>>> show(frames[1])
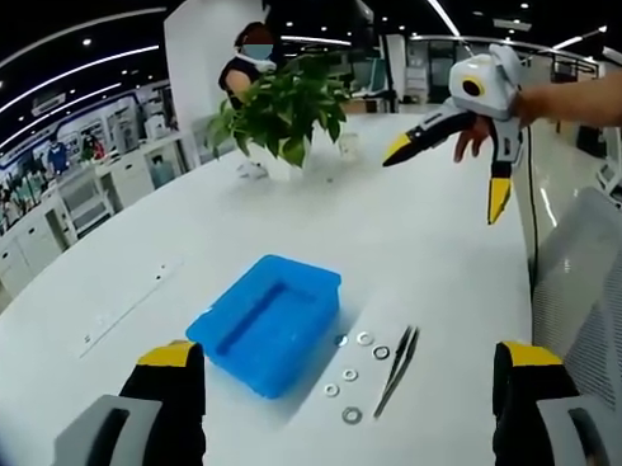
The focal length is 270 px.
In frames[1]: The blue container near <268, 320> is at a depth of thirty-four centimetres.
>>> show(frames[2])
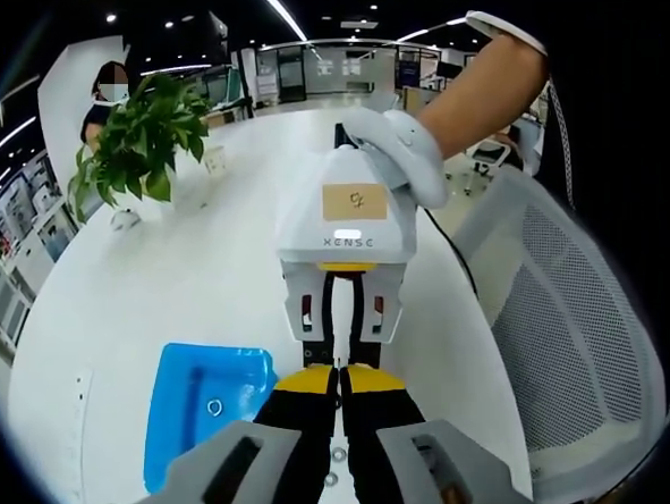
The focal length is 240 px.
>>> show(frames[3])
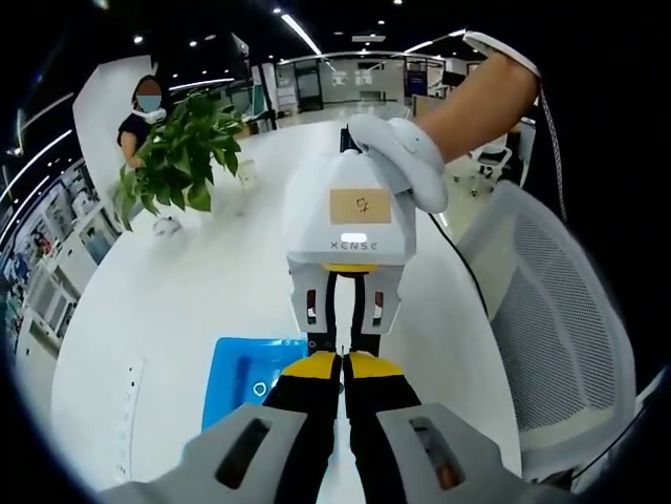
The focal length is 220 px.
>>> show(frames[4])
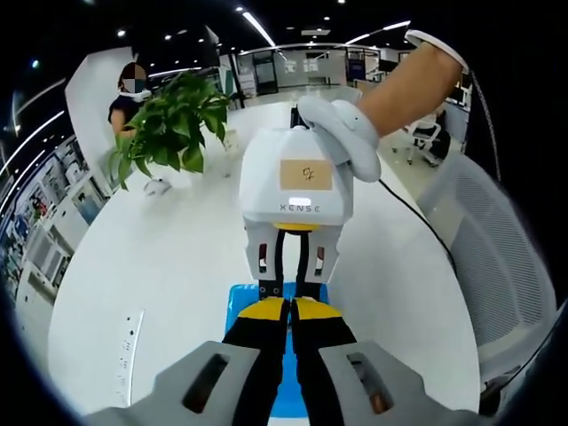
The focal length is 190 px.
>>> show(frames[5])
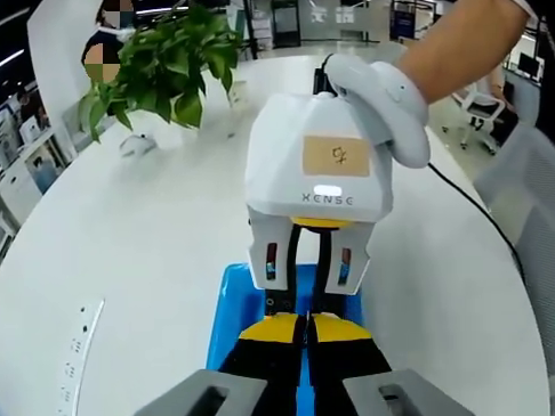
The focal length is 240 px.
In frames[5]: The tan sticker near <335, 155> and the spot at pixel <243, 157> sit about forty centimetres from each other.
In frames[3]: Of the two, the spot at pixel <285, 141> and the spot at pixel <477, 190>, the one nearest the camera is the spot at pixel <285, 141>.
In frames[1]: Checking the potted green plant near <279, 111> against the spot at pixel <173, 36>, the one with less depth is the potted green plant near <279, 111>.
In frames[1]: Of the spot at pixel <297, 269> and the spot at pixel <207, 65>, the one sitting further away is the spot at pixel <207, 65>.
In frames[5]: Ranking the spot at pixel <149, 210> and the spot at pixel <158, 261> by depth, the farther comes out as the spot at pixel <149, 210>.
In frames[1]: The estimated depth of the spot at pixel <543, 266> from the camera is twenty-nine centimetres.
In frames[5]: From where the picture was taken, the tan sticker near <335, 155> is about nine centimetres away.
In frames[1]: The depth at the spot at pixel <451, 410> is nineteen centimetres.
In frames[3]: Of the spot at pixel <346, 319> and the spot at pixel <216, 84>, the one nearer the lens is the spot at pixel <346, 319>.
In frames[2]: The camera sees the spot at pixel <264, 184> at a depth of fifty-five centimetres.
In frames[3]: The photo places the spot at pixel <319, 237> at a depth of nine centimetres.
